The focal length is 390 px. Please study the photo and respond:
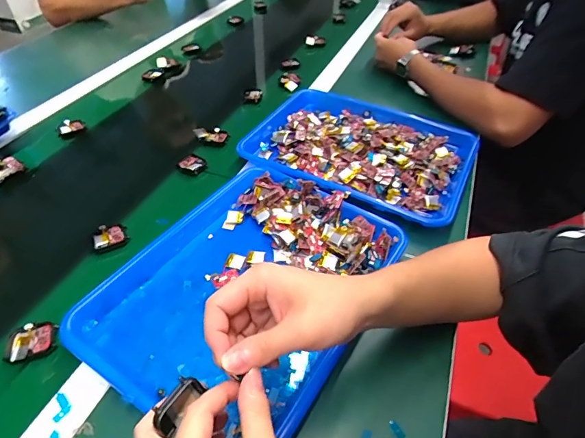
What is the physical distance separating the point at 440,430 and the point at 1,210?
1.279m

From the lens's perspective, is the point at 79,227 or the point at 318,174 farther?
the point at 79,227

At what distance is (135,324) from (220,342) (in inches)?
7.25

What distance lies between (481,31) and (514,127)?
468 millimetres

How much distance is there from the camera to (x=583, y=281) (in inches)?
12.83

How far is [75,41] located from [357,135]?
94.1cm

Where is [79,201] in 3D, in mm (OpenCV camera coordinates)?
(-720, -59, 1320)

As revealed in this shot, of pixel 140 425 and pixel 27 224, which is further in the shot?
pixel 27 224

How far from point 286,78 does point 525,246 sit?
577 mm

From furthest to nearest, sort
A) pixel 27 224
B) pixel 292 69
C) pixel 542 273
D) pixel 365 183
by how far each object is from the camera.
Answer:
1. pixel 27 224
2. pixel 292 69
3. pixel 365 183
4. pixel 542 273

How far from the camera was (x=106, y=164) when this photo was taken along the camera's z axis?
1337mm

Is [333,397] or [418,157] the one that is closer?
[333,397]

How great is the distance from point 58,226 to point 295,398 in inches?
47.89

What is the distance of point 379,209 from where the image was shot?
0.520 m

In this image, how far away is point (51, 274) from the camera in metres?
1.266

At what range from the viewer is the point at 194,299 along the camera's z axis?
43.2 centimetres

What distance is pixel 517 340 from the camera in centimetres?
39.7

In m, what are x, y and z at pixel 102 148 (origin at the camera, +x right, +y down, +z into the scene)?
(-0.639, -0.238, 1.315)

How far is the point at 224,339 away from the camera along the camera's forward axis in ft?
0.891

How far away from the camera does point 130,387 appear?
0.347 m

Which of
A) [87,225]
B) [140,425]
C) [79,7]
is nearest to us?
[140,425]

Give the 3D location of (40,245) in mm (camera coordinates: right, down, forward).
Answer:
(-801, 84, 1245)

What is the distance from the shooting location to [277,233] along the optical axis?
1.592ft
